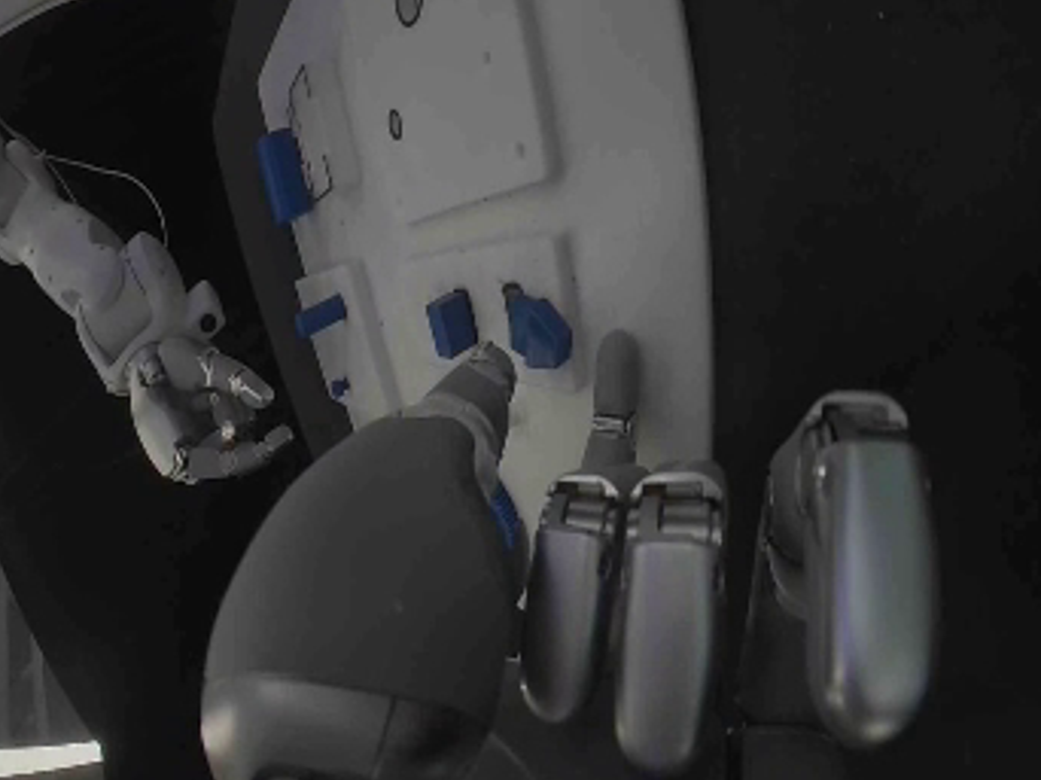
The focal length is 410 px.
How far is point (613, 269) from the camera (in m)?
0.138
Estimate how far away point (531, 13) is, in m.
0.113
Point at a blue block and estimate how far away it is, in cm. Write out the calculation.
Pixel: (281, 166)
Opposite edges: (272, 131), (294, 217)
Size in the image = √((294 − 272)² + (217 − 131)²) = 89 px
Physical size ≈ 6.0 cm
Depth = focal length × physical size / size in the image = 410 × 6.0 / 89 = 27.6 cm
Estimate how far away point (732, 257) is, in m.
0.112
